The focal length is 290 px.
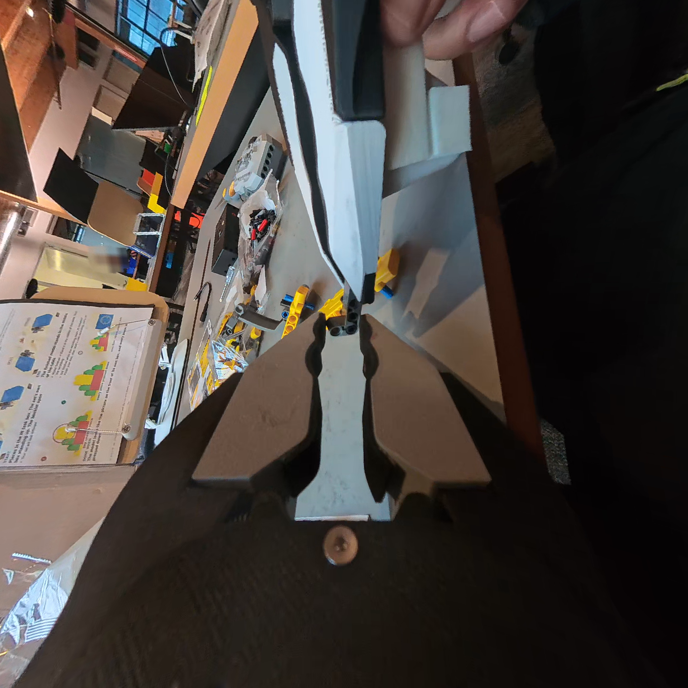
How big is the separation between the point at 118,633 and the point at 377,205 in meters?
0.115

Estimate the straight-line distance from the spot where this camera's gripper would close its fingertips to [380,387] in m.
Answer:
0.070

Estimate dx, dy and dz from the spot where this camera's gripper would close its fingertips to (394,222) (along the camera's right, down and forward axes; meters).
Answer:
(0.031, -0.059, 0.024)

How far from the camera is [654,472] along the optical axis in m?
0.139

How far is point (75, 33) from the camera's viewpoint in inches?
193.02

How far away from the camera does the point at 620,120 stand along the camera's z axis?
221 millimetres

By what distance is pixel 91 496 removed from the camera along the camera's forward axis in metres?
0.394

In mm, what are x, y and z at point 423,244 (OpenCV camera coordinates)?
(42, -53, 154)

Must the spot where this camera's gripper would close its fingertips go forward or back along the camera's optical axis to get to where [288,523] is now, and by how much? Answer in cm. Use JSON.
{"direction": "back", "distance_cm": 9.9}

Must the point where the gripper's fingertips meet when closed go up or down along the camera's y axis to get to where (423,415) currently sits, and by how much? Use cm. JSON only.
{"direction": "down", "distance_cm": 3.5}

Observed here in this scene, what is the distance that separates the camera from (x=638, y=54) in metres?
0.397

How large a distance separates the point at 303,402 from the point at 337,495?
10.8 cm

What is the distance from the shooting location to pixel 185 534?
54 millimetres

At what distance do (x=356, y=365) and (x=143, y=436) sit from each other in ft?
2.396

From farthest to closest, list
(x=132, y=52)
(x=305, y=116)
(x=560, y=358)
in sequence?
(x=132, y=52) > (x=560, y=358) > (x=305, y=116)

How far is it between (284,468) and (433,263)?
12.1cm

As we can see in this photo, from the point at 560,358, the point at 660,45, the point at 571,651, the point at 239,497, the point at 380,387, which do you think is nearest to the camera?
the point at 571,651

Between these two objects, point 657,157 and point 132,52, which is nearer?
point 657,157

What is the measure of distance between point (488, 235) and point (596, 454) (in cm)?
13.8

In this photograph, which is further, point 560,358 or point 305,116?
point 560,358

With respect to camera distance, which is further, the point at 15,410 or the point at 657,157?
the point at 15,410

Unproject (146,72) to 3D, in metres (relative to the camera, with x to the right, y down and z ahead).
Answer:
(-0.578, -0.793, 0.843)

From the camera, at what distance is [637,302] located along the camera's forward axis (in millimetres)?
147

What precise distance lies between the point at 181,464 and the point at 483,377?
10.6cm

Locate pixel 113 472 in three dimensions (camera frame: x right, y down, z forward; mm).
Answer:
(-324, 180, 407)

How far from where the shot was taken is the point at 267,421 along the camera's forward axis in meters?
0.078

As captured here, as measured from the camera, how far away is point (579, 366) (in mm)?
170
